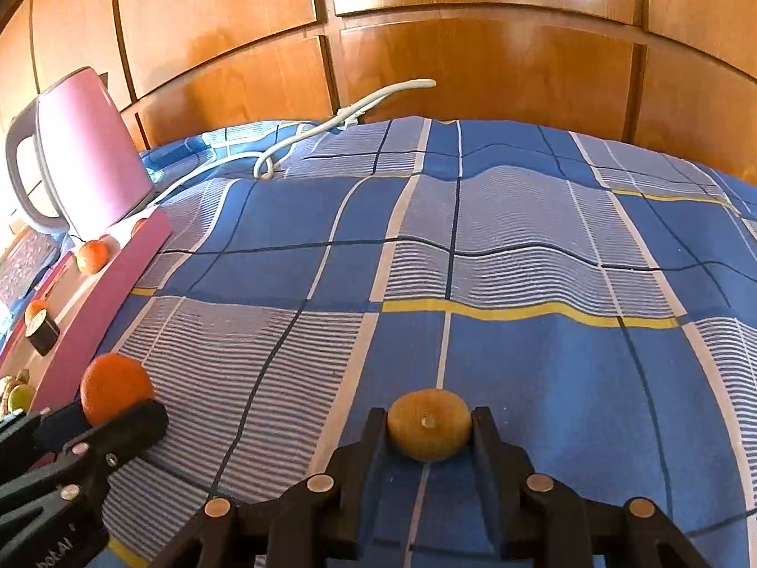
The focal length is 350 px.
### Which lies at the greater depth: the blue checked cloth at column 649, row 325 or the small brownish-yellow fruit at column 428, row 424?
blue checked cloth

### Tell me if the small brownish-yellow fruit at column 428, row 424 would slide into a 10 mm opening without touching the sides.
nope

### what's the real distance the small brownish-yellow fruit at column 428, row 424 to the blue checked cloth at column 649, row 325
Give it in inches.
5

